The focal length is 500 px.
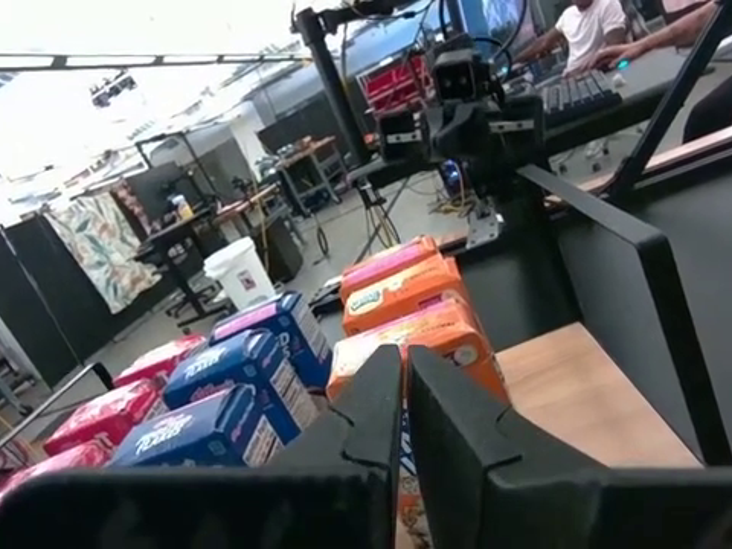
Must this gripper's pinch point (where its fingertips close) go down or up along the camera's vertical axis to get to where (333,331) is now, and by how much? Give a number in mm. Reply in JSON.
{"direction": "down", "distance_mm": 67}

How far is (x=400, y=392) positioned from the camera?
81 millimetres

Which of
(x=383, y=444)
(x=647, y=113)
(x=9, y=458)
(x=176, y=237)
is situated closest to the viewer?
(x=383, y=444)

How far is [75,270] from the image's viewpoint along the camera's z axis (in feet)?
16.920

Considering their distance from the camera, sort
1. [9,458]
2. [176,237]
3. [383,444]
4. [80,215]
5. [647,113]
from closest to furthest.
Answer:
1. [383,444]
2. [647,113]
3. [9,458]
4. [176,237]
5. [80,215]

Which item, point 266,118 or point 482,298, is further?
point 266,118

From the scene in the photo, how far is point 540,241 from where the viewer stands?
69.4 cm

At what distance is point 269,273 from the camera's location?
4787 millimetres

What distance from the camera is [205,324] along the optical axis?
4.511 m

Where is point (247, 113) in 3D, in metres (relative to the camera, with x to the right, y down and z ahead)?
(-1.224, -1.661, 5.084)

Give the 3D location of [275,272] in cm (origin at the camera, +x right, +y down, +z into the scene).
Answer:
(-88.4, -2.2, 478.4)

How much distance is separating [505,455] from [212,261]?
4277 mm

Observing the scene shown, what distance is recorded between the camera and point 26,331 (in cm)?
472.2

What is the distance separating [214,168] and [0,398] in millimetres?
2882

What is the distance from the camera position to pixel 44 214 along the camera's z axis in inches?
192.95

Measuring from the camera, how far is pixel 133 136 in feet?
15.885

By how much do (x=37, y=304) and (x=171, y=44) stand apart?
2.847m

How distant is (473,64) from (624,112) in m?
0.647

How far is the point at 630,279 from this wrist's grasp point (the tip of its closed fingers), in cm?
47.2

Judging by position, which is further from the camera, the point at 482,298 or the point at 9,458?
the point at 9,458

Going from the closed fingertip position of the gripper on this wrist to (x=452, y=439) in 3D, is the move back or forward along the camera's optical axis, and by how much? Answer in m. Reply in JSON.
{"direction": "back", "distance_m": 0.039}

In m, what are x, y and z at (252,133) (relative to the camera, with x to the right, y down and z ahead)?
(-1.194, -1.477, 5.160)

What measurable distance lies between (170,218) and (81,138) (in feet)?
4.342

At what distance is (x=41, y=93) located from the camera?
15.172 feet

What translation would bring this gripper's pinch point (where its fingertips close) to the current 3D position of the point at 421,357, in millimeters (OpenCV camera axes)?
(2, -4, -13)

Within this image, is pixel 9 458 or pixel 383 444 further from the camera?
pixel 9 458

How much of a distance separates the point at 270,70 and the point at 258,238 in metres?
1.719
